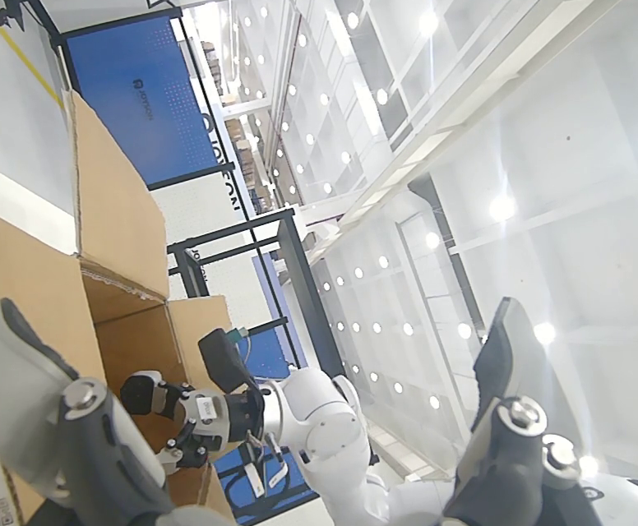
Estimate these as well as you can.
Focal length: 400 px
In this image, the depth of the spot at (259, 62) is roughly 6.00 metres.
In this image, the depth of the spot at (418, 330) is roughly 6.87 metres.
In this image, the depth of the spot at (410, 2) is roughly 5.07 metres.
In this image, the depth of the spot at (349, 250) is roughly 7.33 metres.
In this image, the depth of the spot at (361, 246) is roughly 7.26 metres.
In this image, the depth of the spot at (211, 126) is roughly 3.35 metres.
